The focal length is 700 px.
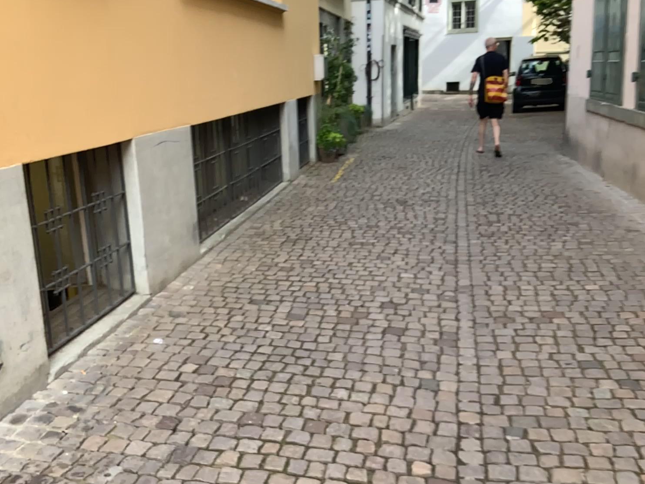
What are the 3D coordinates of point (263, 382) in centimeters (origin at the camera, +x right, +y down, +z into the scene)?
(-28, 66, 330)

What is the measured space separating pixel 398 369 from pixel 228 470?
1147mm

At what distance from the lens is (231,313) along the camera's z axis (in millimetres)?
4183

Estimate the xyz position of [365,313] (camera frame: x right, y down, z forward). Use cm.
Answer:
(26, 43, 420)

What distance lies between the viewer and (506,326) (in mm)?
3960

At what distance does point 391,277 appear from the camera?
4.89 m

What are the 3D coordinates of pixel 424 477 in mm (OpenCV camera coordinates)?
(372, 860, 2577)

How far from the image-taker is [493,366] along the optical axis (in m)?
3.48

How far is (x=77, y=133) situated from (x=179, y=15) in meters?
1.68

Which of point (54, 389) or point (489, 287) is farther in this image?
point (489, 287)

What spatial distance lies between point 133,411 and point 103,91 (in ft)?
5.91

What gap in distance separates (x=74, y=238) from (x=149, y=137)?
3.29ft

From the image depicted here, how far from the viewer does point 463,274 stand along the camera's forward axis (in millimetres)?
4910

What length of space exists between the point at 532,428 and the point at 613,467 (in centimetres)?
36

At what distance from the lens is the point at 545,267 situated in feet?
16.3

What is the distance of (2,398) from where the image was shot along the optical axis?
2939 mm

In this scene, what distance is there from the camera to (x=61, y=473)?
256 centimetres

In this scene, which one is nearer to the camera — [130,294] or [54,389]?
[54,389]

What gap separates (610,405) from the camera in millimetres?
3040

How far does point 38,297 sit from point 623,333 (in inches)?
118
